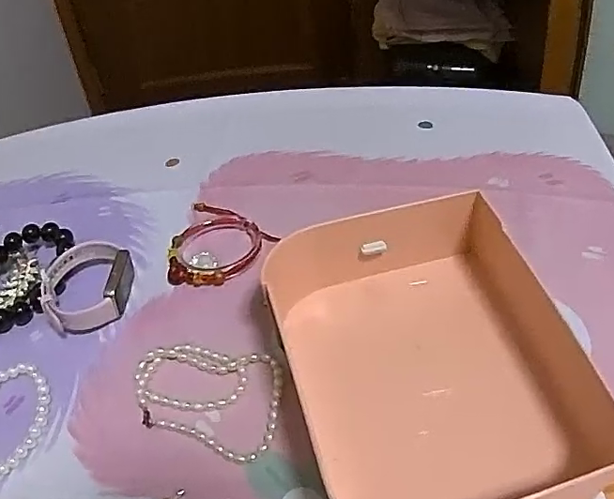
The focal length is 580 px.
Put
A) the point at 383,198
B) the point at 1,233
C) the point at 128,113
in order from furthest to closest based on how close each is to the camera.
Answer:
the point at 128,113 > the point at 1,233 > the point at 383,198

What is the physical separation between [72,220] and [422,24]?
3.264 ft

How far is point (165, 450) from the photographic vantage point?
0.902ft

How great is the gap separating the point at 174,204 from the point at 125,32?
1.462 metres

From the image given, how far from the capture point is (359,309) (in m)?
0.327

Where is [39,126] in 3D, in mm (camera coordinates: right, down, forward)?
(-761, -395, 1524)

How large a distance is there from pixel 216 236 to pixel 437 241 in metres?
0.151

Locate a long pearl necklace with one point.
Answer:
(207, 398)

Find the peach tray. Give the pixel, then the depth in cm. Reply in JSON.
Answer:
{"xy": [606, 473], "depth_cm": 19.1}

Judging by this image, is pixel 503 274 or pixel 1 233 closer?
pixel 503 274

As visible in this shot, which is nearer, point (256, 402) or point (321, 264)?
point (256, 402)

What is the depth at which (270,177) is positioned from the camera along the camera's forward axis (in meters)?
0.444

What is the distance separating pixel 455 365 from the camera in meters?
0.290

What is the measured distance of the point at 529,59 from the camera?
101.2 cm

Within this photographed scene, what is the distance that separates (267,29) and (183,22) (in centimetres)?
25.0

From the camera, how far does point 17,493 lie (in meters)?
0.263

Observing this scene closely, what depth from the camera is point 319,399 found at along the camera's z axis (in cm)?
28.5

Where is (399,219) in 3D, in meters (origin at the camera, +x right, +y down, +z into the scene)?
(0.052, -0.018, 0.325)

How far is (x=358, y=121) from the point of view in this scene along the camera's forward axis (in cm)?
49.8
